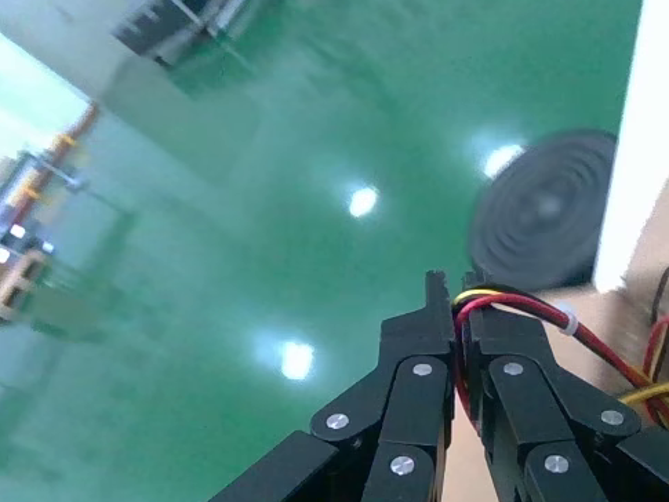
Of the two, the spot at pixel (635, 345) and the spot at pixel (508, 192), the farther is the spot at pixel (508, 192).
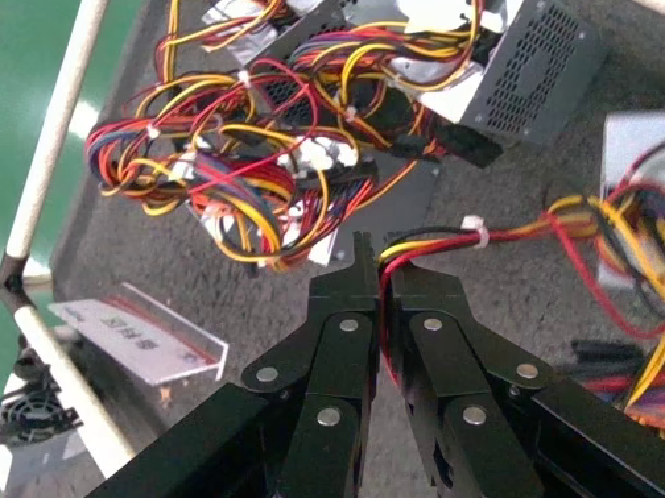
Of the two, the spot at pixel (341, 373) and the spot at pixel (632, 91), the farther is the spot at pixel (632, 91).
